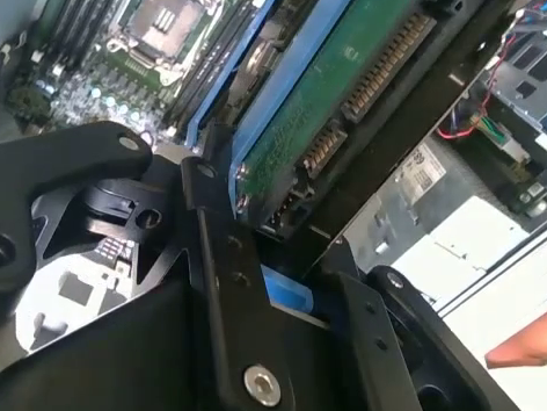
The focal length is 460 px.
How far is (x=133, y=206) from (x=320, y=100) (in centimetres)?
5.0

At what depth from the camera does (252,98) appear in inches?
5.69

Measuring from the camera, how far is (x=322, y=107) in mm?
107

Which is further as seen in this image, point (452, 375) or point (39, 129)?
point (39, 129)

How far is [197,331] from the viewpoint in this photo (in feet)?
0.249

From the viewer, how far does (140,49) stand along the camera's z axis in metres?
0.407

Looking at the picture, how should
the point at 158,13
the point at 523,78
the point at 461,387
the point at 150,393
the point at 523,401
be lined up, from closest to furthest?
the point at 150,393
the point at 461,387
the point at 523,78
the point at 158,13
the point at 523,401

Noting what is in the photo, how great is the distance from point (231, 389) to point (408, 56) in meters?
0.071

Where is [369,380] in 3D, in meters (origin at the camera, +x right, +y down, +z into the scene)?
(0.016, 0.029, 0.080)

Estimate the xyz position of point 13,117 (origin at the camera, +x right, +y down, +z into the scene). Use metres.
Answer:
(-0.237, -0.079, 0.395)

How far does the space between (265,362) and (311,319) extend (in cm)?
2.9

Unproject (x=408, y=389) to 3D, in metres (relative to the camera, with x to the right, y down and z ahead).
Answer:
(0.023, 0.032, 0.084)

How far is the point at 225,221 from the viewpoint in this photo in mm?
98

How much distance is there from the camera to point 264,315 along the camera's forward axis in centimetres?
8.0

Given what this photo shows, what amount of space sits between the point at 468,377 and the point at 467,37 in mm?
68

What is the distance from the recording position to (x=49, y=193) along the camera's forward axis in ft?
0.286

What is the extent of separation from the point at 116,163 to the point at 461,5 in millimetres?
76

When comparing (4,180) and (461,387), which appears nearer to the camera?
(4,180)

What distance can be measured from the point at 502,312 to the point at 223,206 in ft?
1.211

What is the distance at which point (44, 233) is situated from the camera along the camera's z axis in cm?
8.9

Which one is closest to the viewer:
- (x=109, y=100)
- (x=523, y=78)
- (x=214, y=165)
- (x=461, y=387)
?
(x=461, y=387)

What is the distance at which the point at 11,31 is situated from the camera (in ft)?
1.165

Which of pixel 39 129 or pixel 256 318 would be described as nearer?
pixel 256 318
